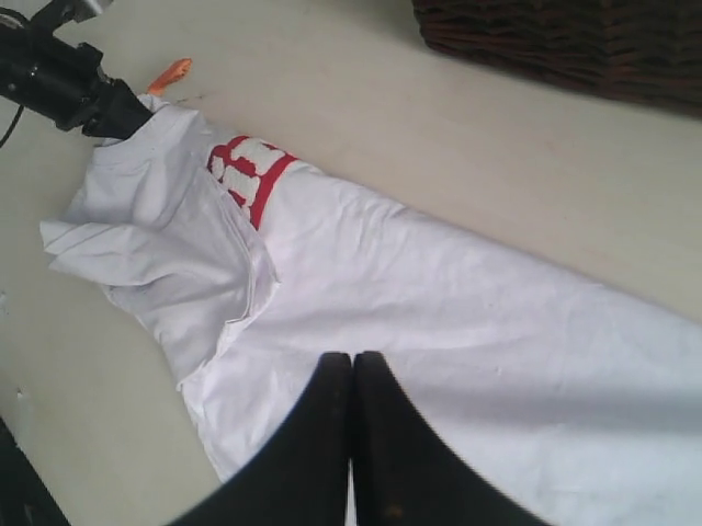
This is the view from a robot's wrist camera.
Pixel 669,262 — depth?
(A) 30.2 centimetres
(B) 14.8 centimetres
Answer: (A)
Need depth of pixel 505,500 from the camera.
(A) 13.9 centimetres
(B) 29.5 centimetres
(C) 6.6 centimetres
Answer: (C)
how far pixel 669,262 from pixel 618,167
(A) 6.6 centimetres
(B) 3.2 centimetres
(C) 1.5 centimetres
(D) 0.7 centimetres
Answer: (A)
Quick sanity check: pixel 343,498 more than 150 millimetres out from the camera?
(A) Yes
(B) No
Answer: (B)
